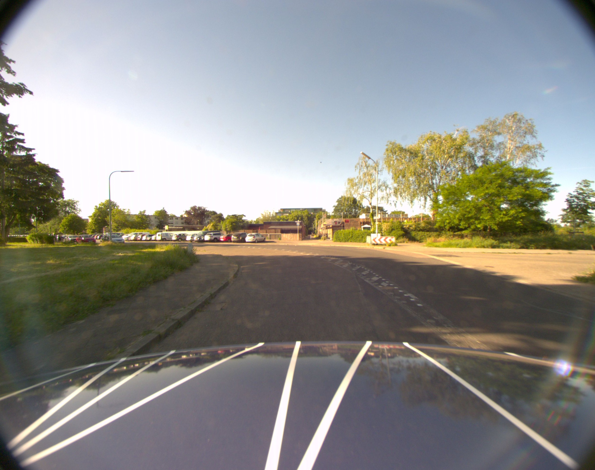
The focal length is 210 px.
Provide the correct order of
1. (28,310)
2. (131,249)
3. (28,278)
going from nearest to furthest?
1. (28,310)
2. (28,278)
3. (131,249)

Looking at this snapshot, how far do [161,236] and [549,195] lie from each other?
51706mm

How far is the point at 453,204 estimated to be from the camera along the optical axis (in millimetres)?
17484

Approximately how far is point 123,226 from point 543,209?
304ft

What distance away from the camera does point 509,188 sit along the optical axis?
49.3 feet

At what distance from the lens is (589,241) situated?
49.5ft

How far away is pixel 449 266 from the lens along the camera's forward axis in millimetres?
9286

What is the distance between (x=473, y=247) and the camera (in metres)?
16.1

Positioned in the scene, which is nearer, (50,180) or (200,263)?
(200,263)

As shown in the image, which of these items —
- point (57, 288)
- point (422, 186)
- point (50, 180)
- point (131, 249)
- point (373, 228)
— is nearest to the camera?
point (57, 288)

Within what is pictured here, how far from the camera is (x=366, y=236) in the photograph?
2558cm

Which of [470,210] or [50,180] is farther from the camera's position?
[50,180]

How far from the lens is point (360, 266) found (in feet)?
30.8

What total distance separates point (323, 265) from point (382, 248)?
1052 centimetres

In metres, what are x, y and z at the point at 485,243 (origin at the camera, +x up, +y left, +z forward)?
(-0.44, -14.06, 15.72)

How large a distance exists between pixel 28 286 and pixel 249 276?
5768 millimetres

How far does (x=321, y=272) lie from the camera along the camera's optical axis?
8239 mm

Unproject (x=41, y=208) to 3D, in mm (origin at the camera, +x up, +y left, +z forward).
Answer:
(3995, 35773, 29090)

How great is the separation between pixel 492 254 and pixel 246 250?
1792cm

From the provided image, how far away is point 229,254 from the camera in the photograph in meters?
16.2

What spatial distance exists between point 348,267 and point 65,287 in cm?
903

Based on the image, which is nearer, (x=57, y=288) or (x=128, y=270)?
(x=57, y=288)

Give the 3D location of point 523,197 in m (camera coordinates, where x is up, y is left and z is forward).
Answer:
(2.60, -14.67, 13.63)
